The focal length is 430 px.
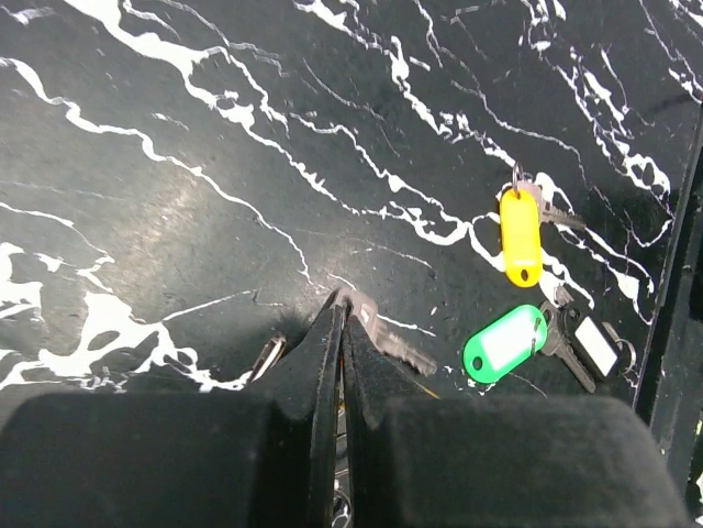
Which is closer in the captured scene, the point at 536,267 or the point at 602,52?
the point at 536,267

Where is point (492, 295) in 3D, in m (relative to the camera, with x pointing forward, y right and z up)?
(0.200, 0.069, -0.013)

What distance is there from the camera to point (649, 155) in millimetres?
267

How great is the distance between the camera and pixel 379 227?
18.1cm

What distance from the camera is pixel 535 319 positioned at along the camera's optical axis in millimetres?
200

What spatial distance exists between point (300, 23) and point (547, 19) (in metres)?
0.157

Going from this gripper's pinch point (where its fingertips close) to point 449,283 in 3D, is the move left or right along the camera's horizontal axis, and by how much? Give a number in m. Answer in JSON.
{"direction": "right", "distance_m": 0.049}

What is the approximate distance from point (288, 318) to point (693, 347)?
25.8cm

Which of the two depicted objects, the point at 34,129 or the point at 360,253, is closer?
the point at 34,129

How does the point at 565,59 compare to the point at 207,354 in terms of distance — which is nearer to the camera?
the point at 207,354

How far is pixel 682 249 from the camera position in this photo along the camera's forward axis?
0.885 ft

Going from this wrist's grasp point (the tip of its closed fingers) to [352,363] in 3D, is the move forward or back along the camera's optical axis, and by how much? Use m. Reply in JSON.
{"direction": "back", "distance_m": 0.052}

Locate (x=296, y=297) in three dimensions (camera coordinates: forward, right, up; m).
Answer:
(0.162, -0.018, -0.011)

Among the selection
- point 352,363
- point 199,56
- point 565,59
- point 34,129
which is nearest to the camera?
point 352,363

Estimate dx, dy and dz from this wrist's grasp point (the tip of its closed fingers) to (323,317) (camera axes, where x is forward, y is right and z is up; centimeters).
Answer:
(-1.0, -0.5, 0.3)

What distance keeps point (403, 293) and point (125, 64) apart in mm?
134

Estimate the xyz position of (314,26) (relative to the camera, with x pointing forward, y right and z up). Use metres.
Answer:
(0.183, -0.012, 0.102)

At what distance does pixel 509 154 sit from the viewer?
0.217 m

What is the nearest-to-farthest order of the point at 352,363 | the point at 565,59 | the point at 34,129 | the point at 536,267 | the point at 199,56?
the point at 352,363 → the point at 34,129 → the point at 199,56 → the point at 536,267 → the point at 565,59

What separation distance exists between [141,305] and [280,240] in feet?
0.174

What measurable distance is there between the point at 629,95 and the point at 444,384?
0.743 feet

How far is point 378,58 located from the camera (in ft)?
0.635

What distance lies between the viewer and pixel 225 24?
16.7 cm

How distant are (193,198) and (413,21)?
13.8 centimetres

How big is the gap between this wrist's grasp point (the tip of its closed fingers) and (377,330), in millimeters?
29

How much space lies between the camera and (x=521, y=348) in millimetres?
195

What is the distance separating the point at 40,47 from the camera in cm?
14.0
